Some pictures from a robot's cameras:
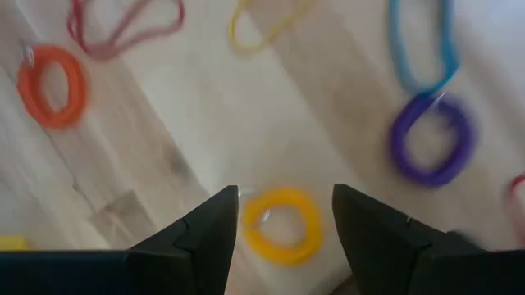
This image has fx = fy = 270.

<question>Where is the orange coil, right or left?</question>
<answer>Left</answer>
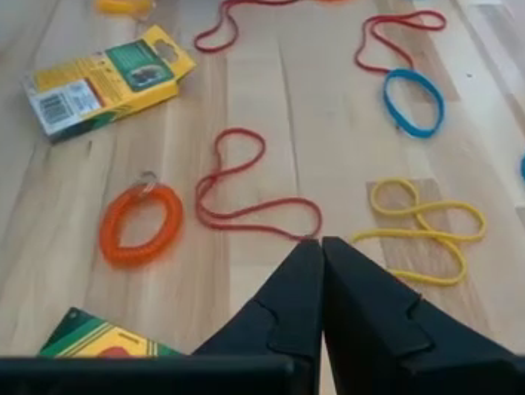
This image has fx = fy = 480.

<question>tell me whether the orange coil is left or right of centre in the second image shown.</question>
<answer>Left</answer>
